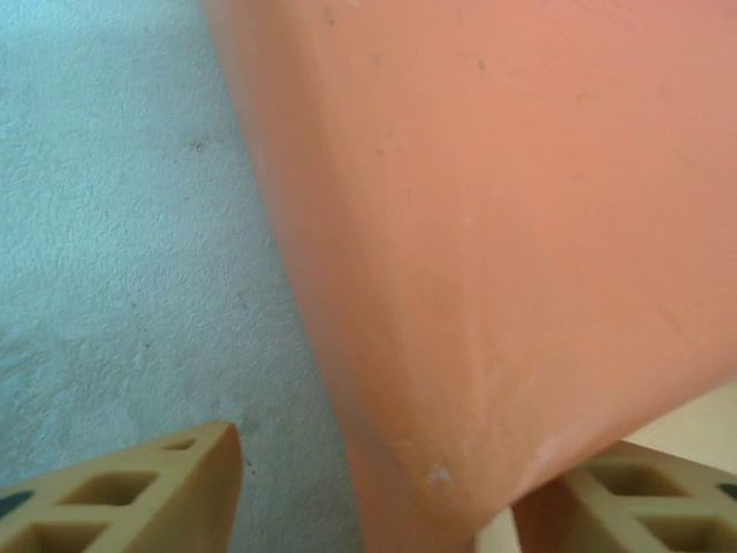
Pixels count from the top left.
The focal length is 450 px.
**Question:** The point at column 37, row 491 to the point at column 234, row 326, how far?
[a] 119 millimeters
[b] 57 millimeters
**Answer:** [b]

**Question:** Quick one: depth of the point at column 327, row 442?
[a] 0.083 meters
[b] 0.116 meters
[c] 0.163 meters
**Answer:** [b]

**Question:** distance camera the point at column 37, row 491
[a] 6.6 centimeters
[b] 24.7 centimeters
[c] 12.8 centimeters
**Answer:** [a]

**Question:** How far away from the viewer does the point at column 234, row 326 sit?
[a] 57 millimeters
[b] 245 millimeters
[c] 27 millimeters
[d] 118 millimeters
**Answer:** [d]

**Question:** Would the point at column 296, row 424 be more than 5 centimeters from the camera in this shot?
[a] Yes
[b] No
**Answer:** [a]

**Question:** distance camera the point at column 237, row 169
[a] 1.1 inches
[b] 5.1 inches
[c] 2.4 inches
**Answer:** [b]

